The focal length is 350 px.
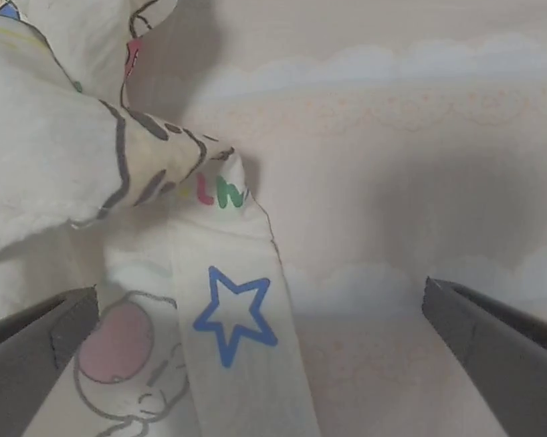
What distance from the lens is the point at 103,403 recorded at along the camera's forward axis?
0.10 metres

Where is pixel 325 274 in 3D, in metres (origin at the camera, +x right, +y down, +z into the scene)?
(0.015, 0.017, 0.106)

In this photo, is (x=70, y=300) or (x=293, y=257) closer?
(x=70, y=300)

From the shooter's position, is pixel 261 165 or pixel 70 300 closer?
pixel 70 300

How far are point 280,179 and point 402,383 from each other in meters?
0.07

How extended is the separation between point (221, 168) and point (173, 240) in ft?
0.10

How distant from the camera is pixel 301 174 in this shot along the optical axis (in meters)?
0.11

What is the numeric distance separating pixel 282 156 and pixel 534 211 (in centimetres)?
8.5

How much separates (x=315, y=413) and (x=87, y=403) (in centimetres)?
7.2

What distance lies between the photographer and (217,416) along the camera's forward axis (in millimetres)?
100

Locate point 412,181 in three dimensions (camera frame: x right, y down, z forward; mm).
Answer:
(44, -10, 107)

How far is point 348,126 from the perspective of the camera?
115mm

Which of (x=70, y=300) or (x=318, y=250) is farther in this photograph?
(x=318, y=250)

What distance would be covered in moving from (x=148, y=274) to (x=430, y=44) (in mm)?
133

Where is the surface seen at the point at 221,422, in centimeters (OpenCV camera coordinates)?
(-1.4, 6.1, 9.9)

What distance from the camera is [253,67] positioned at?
12.8 cm

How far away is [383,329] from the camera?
3.93 inches

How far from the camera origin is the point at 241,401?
0.10 metres

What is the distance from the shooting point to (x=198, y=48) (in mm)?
135

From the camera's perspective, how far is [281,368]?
101 millimetres

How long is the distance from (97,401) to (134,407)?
0.53 inches
